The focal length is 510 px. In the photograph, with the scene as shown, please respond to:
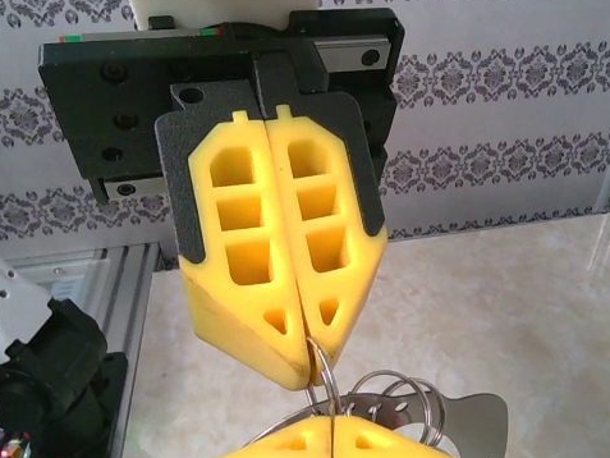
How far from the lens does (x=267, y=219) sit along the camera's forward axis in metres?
0.12

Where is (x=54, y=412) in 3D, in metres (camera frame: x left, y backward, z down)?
(0.197, -0.397, 0.145)

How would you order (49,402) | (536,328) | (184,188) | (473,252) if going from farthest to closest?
(473,252) > (536,328) > (49,402) > (184,188)

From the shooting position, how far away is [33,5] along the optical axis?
56.1 cm

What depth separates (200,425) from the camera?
484 mm

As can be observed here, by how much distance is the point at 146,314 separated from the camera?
24.42 inches

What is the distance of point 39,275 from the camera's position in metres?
0.69

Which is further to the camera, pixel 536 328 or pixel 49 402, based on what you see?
pixel 536 328

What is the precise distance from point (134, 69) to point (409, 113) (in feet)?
1.95

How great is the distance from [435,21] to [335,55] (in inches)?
20.90

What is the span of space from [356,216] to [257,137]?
0.03 meters

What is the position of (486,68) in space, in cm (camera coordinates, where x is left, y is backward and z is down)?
(-24.2, -66.6, -21.4)

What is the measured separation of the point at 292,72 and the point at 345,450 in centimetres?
9.9

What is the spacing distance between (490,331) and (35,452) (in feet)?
1.54

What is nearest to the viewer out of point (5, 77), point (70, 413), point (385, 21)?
point (385, 21)

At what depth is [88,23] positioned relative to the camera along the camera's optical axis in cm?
57.6

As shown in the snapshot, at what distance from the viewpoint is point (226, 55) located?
0.452 ft

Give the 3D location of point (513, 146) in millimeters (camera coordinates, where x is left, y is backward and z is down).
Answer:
(-310, -737, -123)

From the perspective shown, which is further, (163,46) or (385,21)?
(385,21)

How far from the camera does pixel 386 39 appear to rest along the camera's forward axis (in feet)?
0.52

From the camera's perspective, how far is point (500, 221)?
2.662ft

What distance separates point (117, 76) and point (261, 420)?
416 mm

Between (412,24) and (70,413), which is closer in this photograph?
(70,413)
